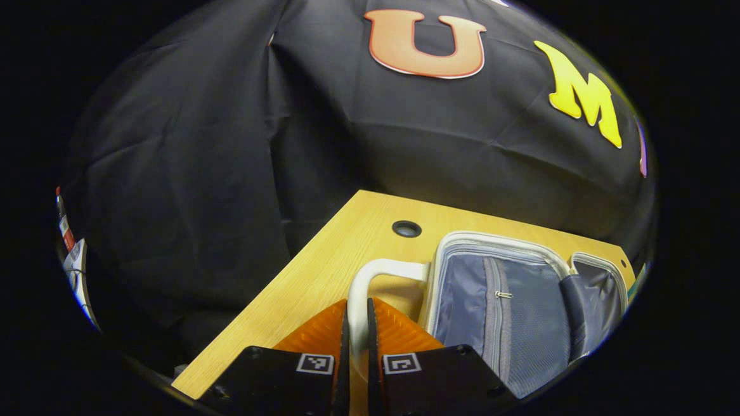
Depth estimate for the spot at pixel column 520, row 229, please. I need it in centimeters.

~34.4 cm.

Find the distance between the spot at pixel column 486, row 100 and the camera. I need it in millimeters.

~293 mm.

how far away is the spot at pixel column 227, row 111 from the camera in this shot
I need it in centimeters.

~29.8 cm.

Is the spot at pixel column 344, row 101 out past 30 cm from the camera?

Yes.

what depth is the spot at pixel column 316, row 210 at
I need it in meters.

~0.498 m.

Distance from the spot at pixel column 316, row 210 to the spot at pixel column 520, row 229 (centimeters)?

~49.0 cm.

